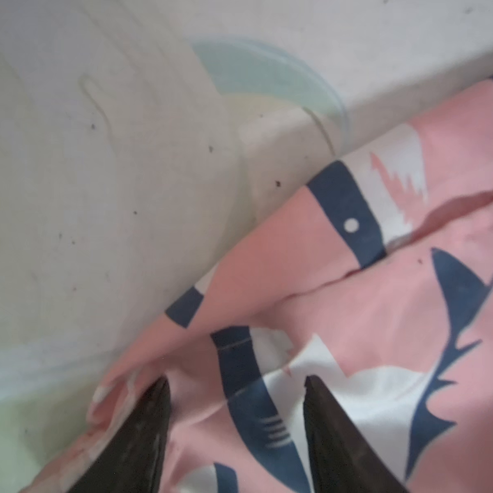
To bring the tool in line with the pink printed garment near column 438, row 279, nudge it right.
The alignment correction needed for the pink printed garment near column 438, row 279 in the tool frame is 7.2 cm to the right and 3.1 cm up.
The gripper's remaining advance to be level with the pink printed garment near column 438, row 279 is 1.9 cm.
